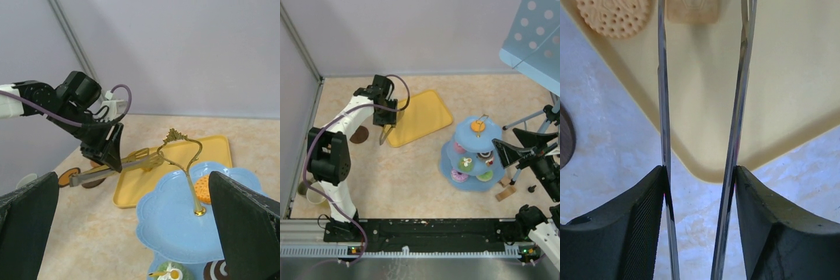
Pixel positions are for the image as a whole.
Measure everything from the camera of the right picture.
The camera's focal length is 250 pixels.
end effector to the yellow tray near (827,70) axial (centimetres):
9.3
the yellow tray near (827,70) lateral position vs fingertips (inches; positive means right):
4.1
